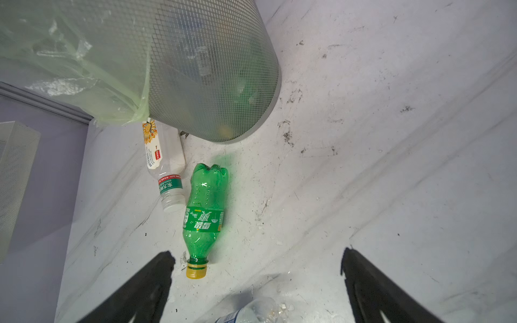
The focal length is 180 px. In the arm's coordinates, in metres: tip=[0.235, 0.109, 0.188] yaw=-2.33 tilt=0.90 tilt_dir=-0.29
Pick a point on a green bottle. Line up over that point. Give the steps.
Green bottle: at (206, 212)
Spot straight below the gripper: (322, 237)
Gap right in the image ≈ -0.156 m
Gap up in the image ≈ 0.030 m
Image right, in the arm's axes = (cos(yaw), sin(yaw)) = (cos(-2.33), sin(-2.33)) = (-0.688, -0.725)
Image up, in the arm's axes = (-sin(yaw), cos(yaw)) = (0.725, -0.688)
Move = gap right × image right + gap up × image up = -0.156 × (-0.688, -0.725) + 0.030 × (0.725, -0.688) = (0.129, 0.092) m
Target = tip + move = (0.235, 0.109) + (0.129, 0.092) = (0.364, 0.201) m
Length of the move = √(0.129² + 0.092²) = 0.158 m
Lined up to begin with (within 0.02 m)? 0.158 ≥ 0.02, so no
